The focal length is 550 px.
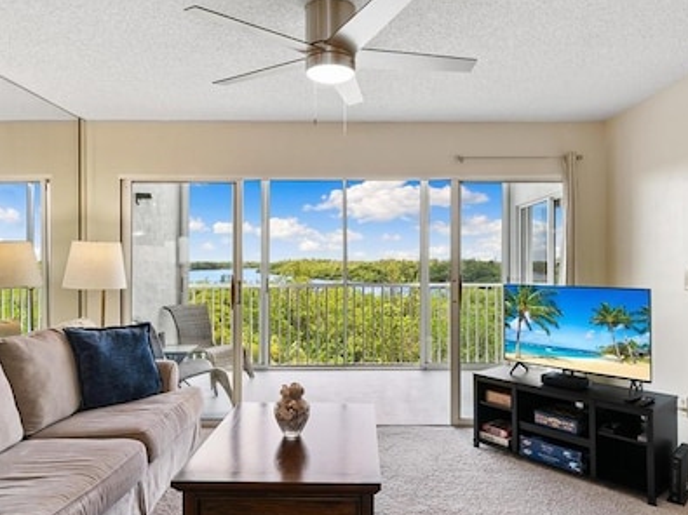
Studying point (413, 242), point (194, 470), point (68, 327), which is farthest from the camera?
point (413, 242)

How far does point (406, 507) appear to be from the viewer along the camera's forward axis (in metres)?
2.76

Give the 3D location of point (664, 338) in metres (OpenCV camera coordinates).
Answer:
(2.03, 0.52, 3.43)

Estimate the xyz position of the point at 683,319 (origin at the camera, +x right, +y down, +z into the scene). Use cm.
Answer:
(202, 37, 322)

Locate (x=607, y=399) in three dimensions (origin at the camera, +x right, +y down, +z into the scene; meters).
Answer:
(1.49, 0.80, 3.05)

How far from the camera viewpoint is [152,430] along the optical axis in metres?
2.70

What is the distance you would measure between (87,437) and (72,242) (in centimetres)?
193

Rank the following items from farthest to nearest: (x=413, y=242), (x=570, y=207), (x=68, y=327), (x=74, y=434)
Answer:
(x=413, y=242) > (x=570, y=207) > (x=68, y=327) > (x=74, y=434)

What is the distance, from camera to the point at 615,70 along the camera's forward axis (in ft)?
10.1

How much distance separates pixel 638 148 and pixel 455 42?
6.05 feet

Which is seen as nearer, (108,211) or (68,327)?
(68,327)

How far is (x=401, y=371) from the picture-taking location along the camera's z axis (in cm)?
627

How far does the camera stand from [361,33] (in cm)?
201

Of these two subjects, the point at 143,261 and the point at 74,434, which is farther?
the point at 143,261

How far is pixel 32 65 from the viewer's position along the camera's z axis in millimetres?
3024

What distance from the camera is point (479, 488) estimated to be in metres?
3.01

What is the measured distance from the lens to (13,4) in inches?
91.3

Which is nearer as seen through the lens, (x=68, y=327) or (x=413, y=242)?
(x=68, y=327)

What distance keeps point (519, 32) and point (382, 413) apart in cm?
320

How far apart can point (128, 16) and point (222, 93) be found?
3.62 ft

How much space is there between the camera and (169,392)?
333cm

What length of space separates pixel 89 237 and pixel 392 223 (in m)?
3.24

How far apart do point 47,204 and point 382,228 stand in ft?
11.3
